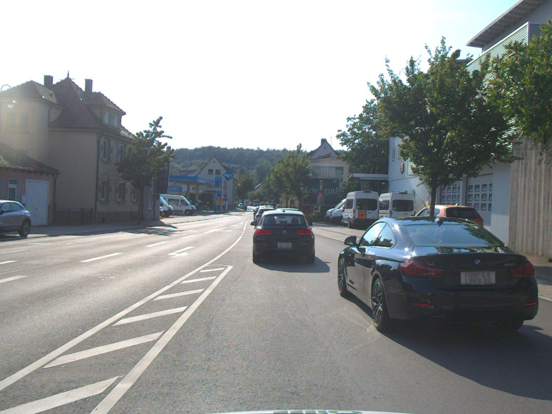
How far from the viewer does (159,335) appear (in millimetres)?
6585

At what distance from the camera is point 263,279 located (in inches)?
466

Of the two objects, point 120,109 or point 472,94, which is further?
point 120,109

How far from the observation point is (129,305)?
8.71m

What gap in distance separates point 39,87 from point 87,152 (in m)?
6.15

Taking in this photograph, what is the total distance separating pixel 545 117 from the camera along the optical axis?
11.3m

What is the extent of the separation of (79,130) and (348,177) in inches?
1256

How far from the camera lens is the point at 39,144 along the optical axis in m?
39.1

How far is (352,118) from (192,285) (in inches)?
2014

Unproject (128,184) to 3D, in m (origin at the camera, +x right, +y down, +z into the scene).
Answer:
(-12.26, -1.81, 46.45)

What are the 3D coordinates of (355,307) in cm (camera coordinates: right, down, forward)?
(123, 149, 866)

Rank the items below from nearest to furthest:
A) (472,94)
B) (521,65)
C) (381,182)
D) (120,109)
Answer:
(521,65) → (472,94) → (120,109) → (381,182)

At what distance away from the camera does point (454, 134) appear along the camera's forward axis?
2100 cm

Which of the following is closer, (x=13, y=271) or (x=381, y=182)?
(x=13, y=271)

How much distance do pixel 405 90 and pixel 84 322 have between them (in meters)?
13.6

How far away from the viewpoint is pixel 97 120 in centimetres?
4259

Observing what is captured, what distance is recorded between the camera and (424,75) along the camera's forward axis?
19.0 m

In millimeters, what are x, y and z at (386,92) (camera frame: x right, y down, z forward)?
(3856, -3808, 19282)

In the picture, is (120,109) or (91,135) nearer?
(91,135)

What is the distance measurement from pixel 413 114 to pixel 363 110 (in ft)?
136

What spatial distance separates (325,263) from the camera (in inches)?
612

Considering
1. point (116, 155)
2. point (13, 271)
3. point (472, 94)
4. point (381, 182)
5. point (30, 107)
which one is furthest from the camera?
point (381, 182)

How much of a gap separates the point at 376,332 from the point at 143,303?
3.88 m
